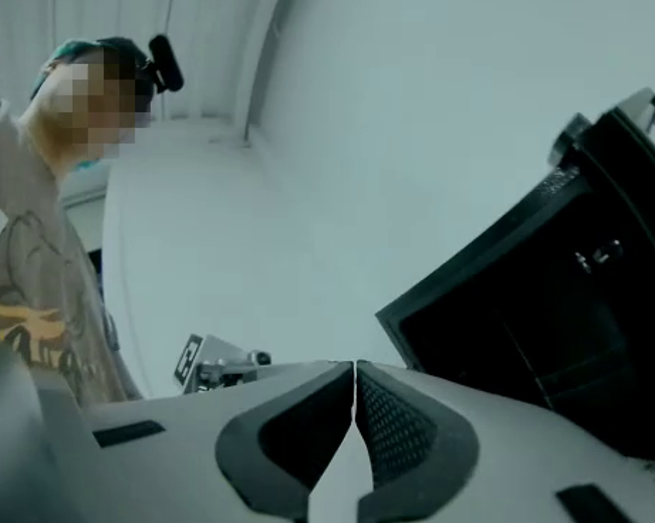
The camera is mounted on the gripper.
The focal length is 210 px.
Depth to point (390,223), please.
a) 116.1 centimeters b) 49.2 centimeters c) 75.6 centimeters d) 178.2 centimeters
c
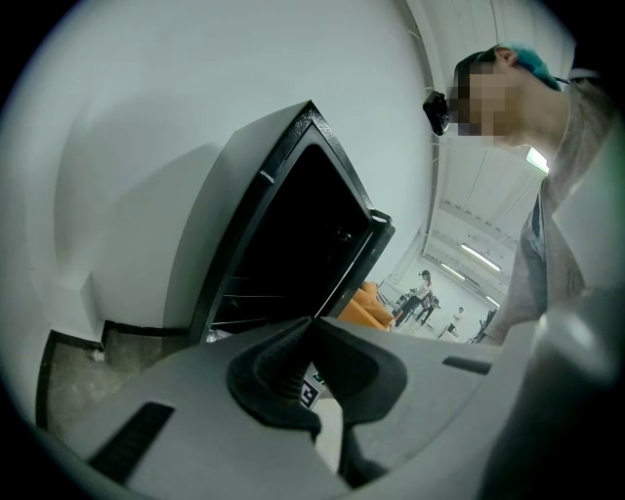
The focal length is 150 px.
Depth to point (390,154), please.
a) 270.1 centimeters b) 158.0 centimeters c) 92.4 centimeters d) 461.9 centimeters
c
